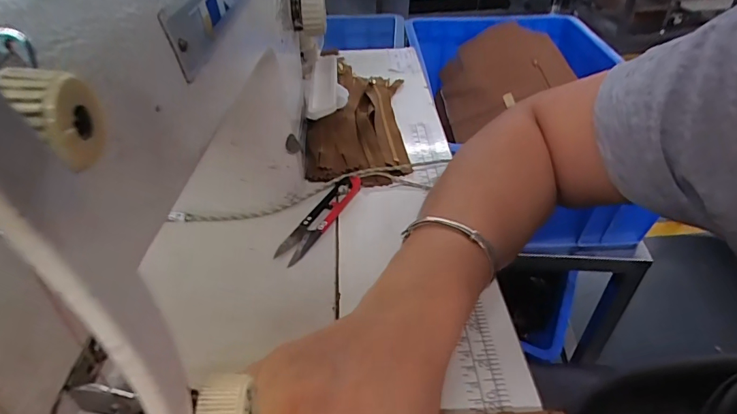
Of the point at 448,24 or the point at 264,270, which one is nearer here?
the point at 264,270

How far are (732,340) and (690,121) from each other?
1098 mm

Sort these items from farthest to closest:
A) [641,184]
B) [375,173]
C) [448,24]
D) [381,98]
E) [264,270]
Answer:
[448,24], [381,98], [375,173], [264,270], [641,184]

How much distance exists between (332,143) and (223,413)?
328 mm

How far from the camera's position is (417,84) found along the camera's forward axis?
21.99 inches

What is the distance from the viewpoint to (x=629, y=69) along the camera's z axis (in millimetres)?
289

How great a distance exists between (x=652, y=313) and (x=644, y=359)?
0.116 metres

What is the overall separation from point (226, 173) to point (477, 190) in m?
0.188

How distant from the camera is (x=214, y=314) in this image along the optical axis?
0.980ft

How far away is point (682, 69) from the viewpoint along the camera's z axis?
0.826 feet

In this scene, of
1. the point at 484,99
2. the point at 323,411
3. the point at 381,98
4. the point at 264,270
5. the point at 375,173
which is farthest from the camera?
the point at 484,99

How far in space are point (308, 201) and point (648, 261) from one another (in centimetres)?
56.6

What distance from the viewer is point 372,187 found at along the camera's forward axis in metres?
0.396

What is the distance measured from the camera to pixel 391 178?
1.312 feet

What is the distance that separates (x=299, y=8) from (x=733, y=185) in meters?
0.316

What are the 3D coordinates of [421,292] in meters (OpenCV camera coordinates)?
(0.028, 0.046, 0.239)

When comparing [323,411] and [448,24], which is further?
[448,24]

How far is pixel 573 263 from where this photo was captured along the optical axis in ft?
2.318

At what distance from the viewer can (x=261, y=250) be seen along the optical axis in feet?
1.129

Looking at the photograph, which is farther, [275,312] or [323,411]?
[275,312]

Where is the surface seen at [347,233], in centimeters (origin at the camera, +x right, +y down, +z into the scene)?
(-1.6, 2.1, 35.1)

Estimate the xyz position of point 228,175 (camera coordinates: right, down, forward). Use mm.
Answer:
(-108, -24, 346)

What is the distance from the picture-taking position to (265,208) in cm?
36.8
